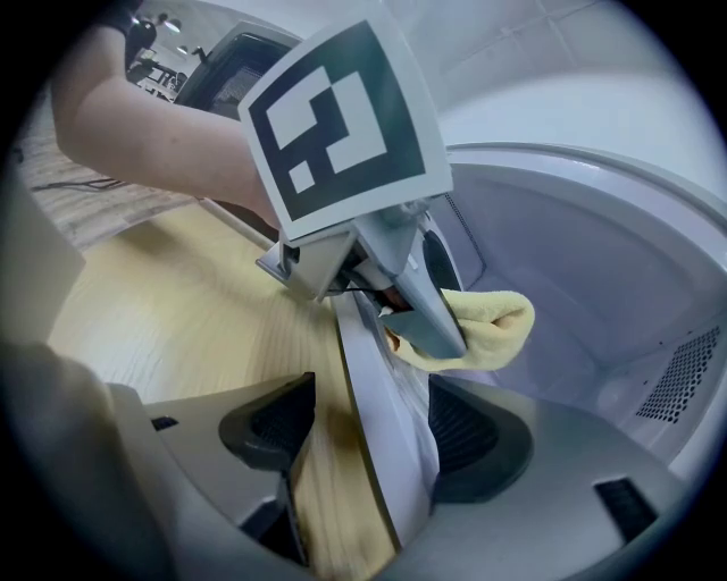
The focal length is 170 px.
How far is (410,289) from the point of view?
0.094 metres

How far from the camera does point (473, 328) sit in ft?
0.383

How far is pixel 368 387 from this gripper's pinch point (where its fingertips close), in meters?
0.019

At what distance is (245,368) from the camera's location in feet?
0.307

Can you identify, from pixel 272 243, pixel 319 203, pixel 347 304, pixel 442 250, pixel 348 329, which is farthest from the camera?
pixel 272 243

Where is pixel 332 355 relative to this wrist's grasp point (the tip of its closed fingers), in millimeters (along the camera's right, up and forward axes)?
(-26, -11, 55)

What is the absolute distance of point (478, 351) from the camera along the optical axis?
0.392 ft

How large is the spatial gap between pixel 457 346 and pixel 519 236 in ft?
0.534

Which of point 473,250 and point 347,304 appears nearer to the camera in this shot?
point 347,304

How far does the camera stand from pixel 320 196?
61 mm

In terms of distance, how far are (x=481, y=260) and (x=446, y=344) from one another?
26.7cm

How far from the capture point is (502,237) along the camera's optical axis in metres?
0.195

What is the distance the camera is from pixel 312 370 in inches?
5.21

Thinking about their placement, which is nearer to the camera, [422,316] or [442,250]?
[422,316]

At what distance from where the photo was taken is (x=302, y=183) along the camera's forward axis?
6.1 cm

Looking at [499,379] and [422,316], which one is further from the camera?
[499,379]

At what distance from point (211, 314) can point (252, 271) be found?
7.5 cm

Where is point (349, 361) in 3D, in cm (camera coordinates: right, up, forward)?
(-1.4, -6.0, 13.9)

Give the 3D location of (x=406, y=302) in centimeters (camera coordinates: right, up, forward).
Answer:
(2.5, -0.7, 10.4)

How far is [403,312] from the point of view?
10.5cm

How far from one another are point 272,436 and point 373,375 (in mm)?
83

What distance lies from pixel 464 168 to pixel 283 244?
0.182m

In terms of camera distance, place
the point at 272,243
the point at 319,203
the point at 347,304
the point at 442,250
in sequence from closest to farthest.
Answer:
the point at 319,203 → the point at 442,250 → the point at 347,304 → the point at 272,243

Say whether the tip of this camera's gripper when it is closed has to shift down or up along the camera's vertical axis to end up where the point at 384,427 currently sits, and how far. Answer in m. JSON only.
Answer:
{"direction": "down", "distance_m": 0.031}

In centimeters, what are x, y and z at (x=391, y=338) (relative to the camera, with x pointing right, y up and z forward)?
(2.1, -3.9, 13.6)

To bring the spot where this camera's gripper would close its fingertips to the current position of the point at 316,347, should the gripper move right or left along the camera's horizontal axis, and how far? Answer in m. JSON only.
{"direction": "left", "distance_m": 0.040}
